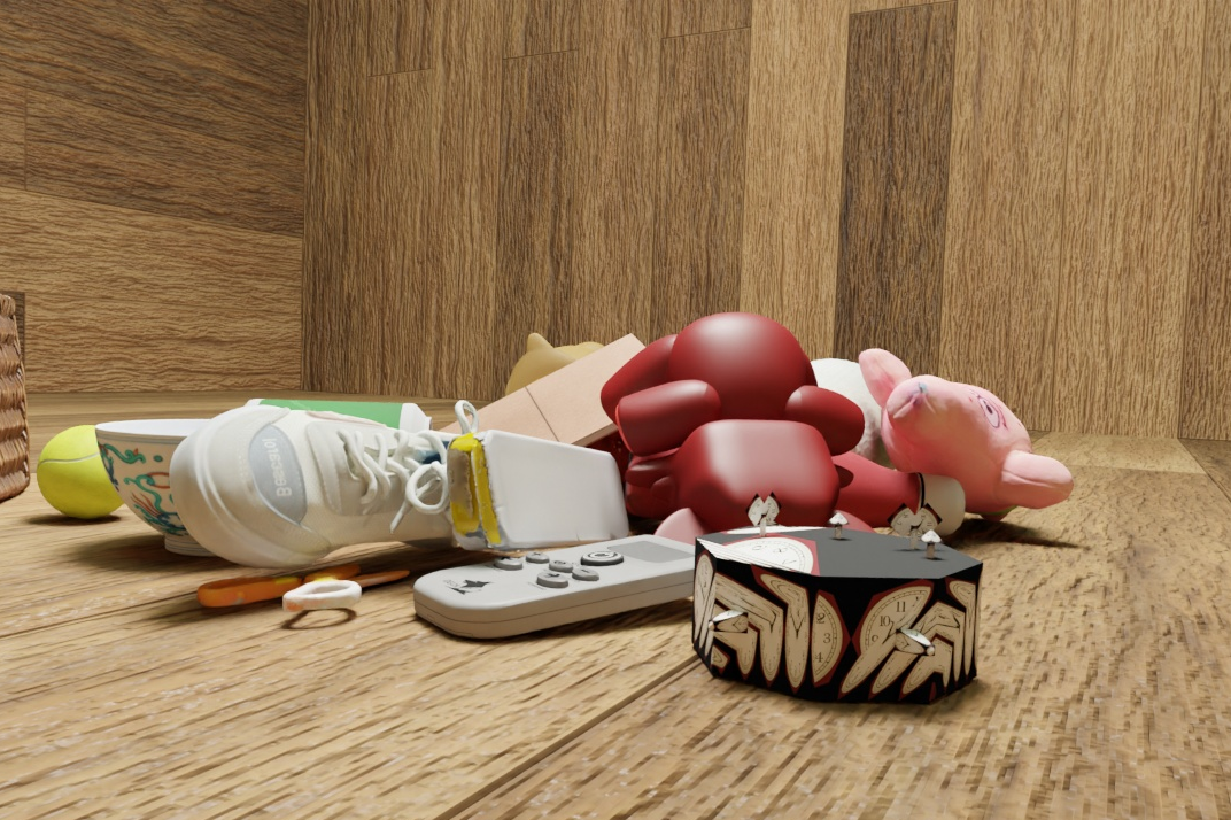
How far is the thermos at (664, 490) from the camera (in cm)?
76.2
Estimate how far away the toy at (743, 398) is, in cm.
65.8
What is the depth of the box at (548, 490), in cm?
61.4
